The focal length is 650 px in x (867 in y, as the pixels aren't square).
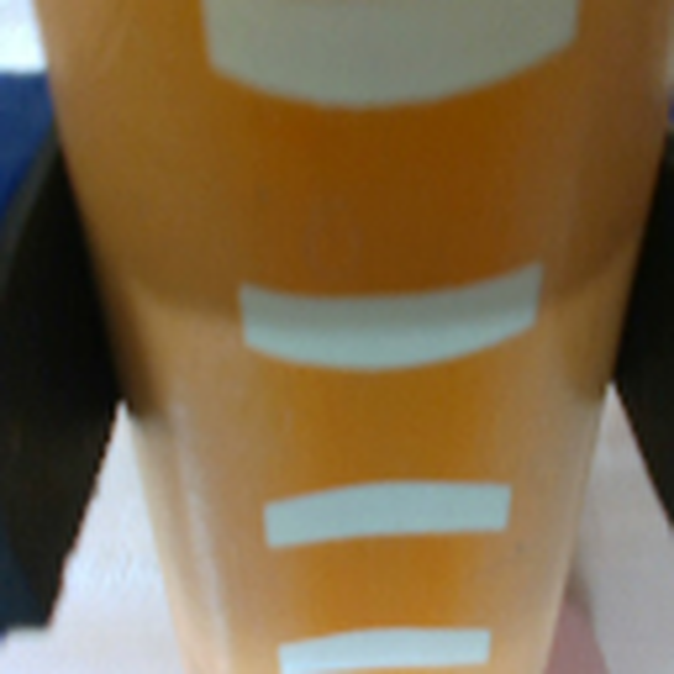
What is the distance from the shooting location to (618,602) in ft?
0.472

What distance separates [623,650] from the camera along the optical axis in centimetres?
15.1

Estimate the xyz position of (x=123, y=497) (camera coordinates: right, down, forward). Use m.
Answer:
(-0.042, 0.024, 0.129)

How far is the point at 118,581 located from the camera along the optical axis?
141 mm

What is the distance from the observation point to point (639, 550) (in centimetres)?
13.6

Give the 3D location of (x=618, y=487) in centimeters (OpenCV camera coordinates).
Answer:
(5.5, 2.2, 12.8)

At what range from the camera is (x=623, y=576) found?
14.0cm

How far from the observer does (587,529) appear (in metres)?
0.134

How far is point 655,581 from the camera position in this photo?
0.141 metres

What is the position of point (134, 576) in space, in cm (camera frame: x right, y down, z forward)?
(-4.4, 3.9, 14.0)

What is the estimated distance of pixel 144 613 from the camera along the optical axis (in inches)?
5.75

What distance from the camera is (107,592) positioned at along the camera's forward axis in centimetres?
14.3
